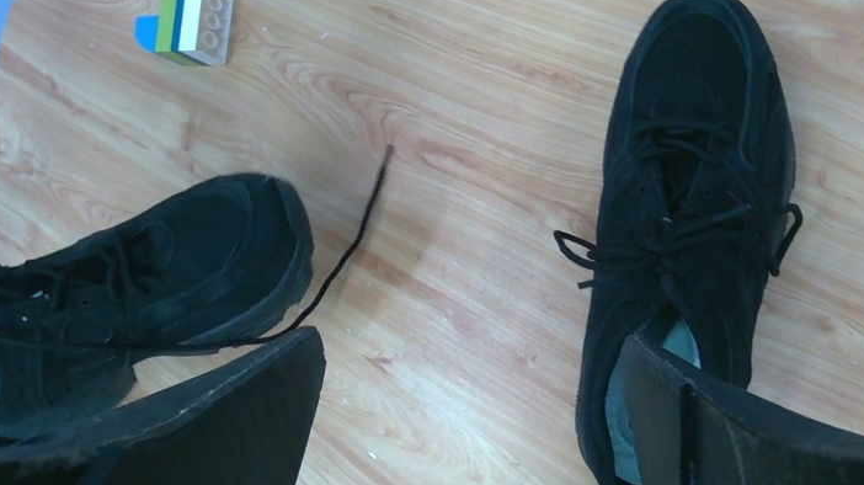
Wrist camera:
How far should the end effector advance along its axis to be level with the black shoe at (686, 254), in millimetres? 74 millimetres forward.
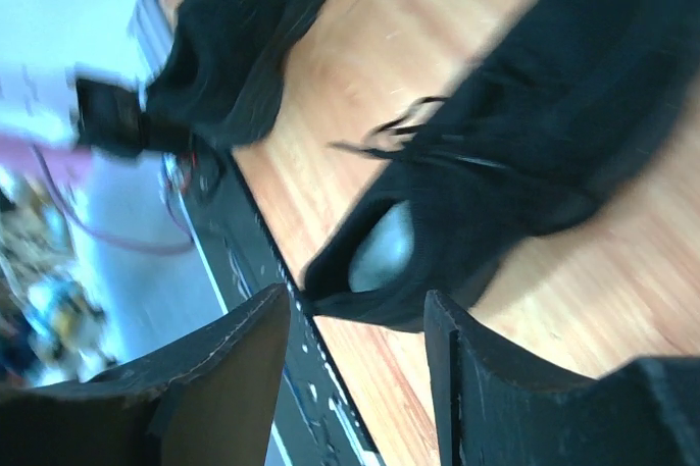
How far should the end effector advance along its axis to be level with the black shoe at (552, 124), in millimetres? 96 millimetres forward.
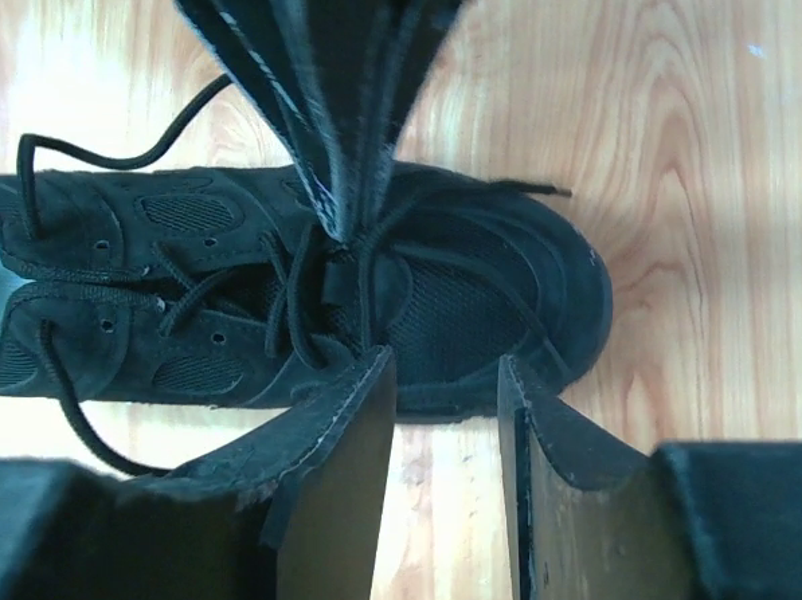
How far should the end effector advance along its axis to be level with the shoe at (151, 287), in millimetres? 28 millimetres forward.
